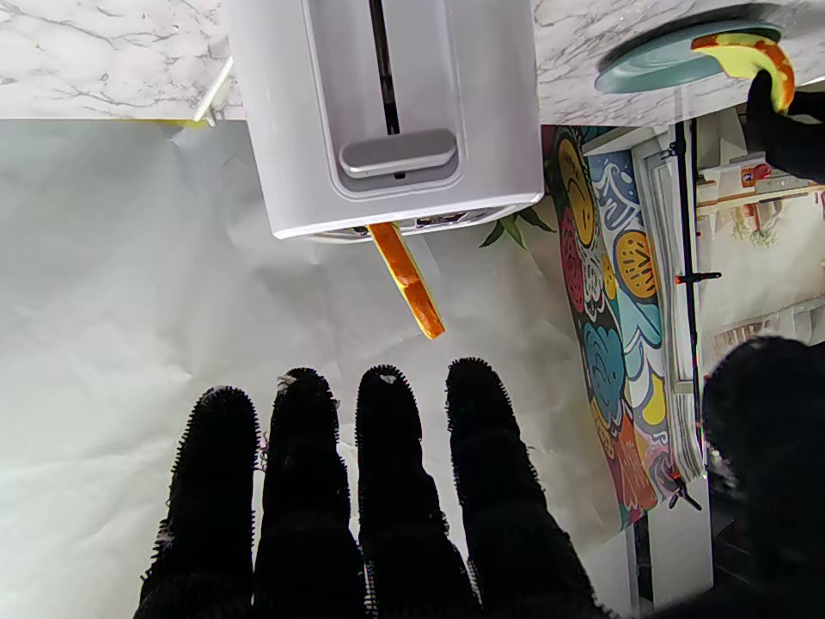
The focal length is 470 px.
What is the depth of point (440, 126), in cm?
19.1
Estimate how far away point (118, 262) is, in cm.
72.0
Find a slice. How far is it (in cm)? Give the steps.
Position in the image: (748, 54)
Edge pixels: (717, 34), (794, 89)
Size in the image = sqrt((794 - 717)**2 + (89 - 34)**2) = 95 px
Physical size ~ 9.1 cm
Depth = focal length * physical size / size in the image = 470 * 9.1 / 95 = 45.0 cm
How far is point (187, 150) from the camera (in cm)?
80.2
